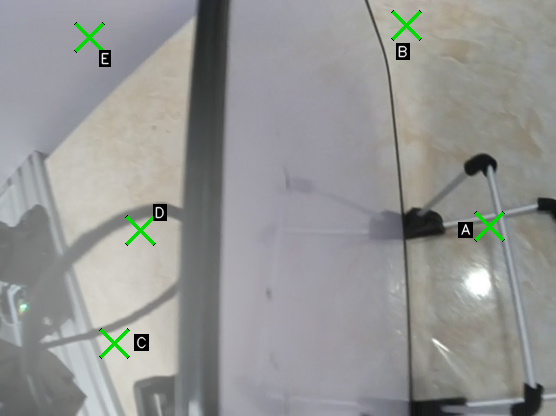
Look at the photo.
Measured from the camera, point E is 23.7 in away.
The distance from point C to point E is 17.1 in.
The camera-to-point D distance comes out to 20.2 in.
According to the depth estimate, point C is 18.8 in from the camera.
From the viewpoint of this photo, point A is 13.8 in away.
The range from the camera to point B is 17.8 in.
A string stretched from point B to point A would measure 9.4 in.
